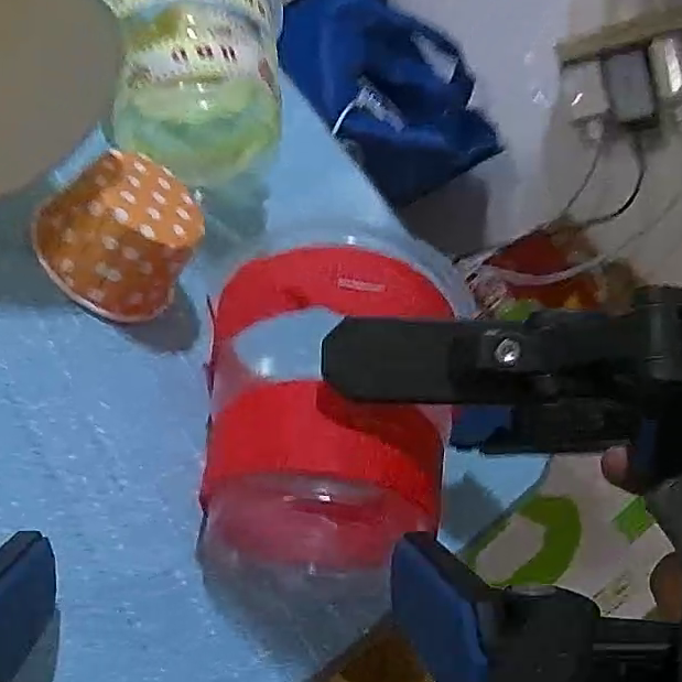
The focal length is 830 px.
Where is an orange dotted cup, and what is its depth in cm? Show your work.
Location: (115, 238)
Edge pixels: (66, 294), (178, 182)
Size in the image = √((178 − 66)² + (294 − 182)²) = 158 px
Real size ≈ 4.6 cm
Distance = focal length × real size / size in the image = 830 × 4.6 / 158 = 24.2 cm
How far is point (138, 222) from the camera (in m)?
0.221
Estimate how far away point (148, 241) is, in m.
0.221
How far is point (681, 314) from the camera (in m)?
0.150
